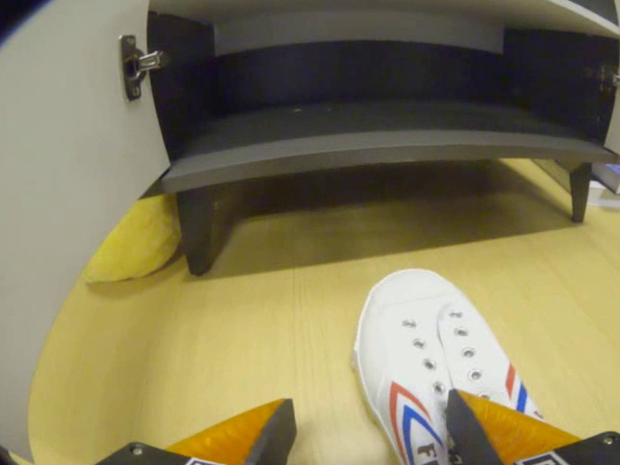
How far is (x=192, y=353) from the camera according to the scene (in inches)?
9.00

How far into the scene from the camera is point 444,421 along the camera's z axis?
11.7 cm

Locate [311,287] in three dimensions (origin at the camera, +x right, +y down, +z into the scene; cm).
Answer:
(0.1, 5.7, 27.7)

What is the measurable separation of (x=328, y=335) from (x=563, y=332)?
206 millimetres

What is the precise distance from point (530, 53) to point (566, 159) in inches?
10.26

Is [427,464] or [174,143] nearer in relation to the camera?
[427,464]

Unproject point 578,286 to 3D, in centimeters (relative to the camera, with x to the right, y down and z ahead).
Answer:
(26.7, 5.8, 21.2)

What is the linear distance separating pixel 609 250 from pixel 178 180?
48.2 centimetres

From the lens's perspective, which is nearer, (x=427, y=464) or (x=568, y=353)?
(x=427, y=464)

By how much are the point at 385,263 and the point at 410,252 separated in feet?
0.103

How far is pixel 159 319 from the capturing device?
26.5 centimetres

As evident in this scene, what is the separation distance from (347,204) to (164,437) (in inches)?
13.97

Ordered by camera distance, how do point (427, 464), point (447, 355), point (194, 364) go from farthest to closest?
point (194, 364) > point (447, 355) > point (427, 464)

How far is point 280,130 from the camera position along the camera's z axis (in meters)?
0.289

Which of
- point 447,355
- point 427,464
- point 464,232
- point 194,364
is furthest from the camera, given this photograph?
point 464,232

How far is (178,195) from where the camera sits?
0.269 meters

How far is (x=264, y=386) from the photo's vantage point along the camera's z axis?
19.7 centimetres

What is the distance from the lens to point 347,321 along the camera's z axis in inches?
9.39

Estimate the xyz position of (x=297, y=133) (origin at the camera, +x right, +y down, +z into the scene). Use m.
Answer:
(-0.015, -0.106, 0.274)

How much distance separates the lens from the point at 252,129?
30.8 centimetres

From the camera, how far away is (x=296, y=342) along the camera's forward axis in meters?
0.228

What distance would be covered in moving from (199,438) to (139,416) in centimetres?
14.9

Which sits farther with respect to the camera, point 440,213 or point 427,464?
point 440,213
